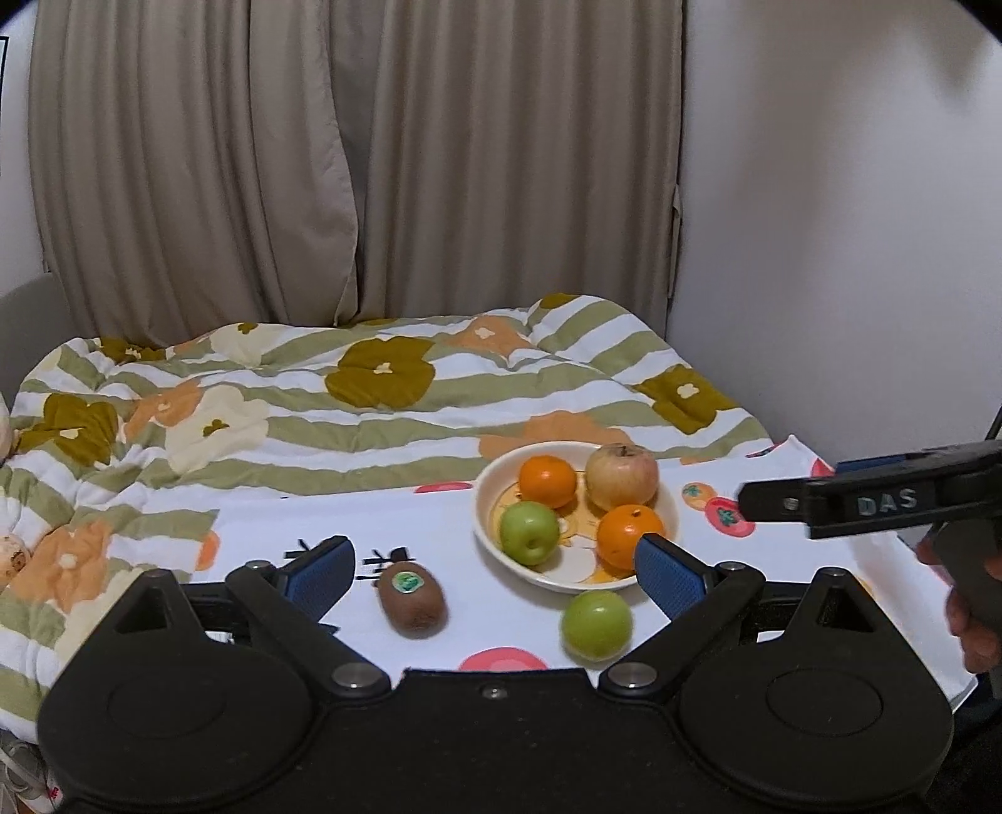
If the photo were cut along a vertical line running between the reddish-yellow apple @ [622, 476] and the brown kiwi, which piece would hold the reddish-yellow apple @ [622, 476], the left or right one?
=> Right
Sliding the brown kiwi straight sideways in the image until it meets the reddish-yellow apple @ [622, 476], which direction would it travel: right or left?
=> Right
With y measured upward from the image's bottom edge, which of the reddish-yellow apple @ [622, 476] or the brown kiwi comes first when sorting by y ascending?
=> The brown kiwi
